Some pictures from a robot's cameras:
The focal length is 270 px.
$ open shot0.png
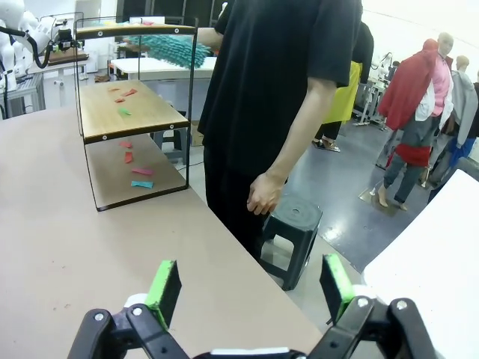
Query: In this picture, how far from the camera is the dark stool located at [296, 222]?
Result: Approx. 1.25 m.
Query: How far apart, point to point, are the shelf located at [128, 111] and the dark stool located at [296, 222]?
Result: Approx. 0.95 m.
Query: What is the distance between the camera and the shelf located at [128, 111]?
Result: Approx. 0.52 m.
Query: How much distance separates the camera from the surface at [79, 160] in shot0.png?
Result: Approx. 0.63 m.
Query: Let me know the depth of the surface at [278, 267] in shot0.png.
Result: Approx. 1.46 m.
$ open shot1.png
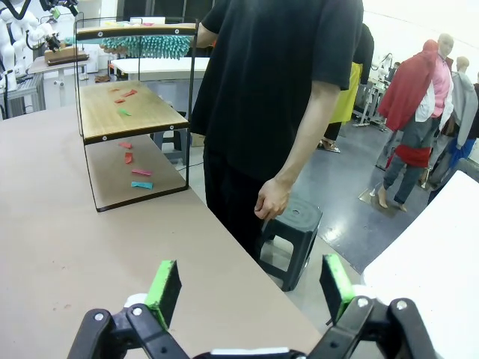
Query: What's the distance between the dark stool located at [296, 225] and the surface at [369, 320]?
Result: Approx. 1.18 m.
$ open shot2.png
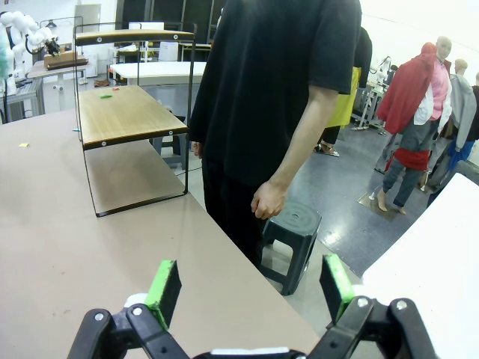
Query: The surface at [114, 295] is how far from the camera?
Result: Approx. 0.36 m.
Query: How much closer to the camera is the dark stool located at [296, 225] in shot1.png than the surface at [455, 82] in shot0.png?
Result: 0.79 m.
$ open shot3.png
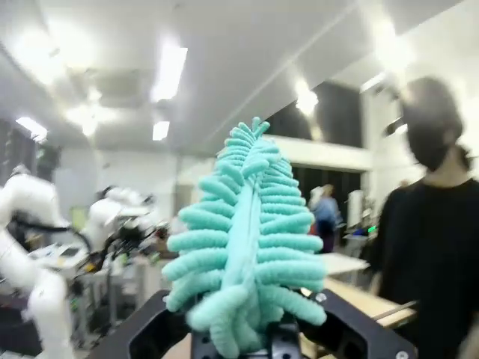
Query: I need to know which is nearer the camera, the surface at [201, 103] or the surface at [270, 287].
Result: The surface at [270, 287].
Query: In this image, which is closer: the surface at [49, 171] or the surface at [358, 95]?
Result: The surface at [49, 171].
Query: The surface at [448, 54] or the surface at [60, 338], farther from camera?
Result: The surface at [448, 54].
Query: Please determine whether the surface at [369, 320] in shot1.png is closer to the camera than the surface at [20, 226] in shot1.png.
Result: Yes.
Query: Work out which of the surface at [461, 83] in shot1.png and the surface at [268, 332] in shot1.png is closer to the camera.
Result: The surface at [268, 332] in shot1.png.
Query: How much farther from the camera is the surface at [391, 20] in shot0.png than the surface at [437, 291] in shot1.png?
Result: 3.59 m.
